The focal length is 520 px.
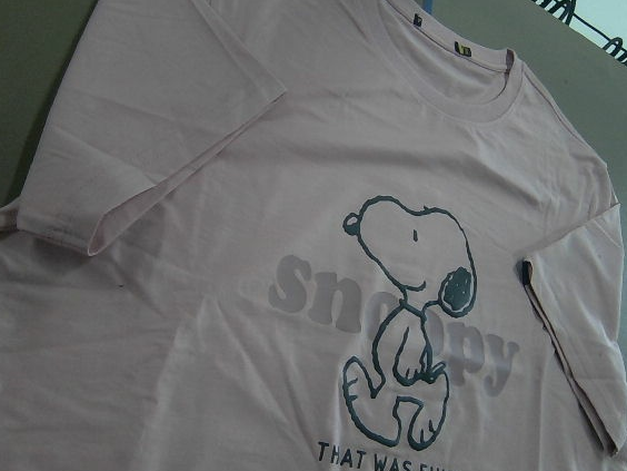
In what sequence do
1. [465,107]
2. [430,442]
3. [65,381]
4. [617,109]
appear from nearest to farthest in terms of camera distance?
1. [65,381]
2. [430,442]
3. [465,107]
4. [617,109]

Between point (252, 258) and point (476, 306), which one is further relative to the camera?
point (476, 306)

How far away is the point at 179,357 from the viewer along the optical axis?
27.3 cm

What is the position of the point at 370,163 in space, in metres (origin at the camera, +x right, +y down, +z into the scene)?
(0.041, -0.052, 0.373)

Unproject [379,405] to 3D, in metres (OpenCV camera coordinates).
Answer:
(0.042, 0.107, 0.326)

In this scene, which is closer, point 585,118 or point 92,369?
point 92,369

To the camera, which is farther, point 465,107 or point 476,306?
point 465,107

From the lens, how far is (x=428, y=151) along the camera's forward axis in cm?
40.4

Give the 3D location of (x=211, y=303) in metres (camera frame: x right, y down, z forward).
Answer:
(-0.057, 0.038, 0.289)

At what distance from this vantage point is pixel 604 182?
516mm

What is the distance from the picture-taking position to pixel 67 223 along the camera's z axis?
0.251 metres

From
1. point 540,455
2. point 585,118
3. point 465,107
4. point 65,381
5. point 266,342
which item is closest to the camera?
point 65,381

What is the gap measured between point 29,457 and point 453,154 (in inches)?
13.61

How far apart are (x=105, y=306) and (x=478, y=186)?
0.299m

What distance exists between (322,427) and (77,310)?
151 mm

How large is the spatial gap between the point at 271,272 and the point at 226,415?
85 millimetres

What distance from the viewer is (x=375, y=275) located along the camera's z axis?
349 mm

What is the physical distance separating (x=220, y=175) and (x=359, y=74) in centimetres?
14.7

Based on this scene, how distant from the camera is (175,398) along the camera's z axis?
0.876 feet

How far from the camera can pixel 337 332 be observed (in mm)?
324

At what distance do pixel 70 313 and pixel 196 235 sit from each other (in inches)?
3.02

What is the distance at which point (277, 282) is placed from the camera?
1.023 ft

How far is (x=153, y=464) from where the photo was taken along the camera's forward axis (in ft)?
0.837
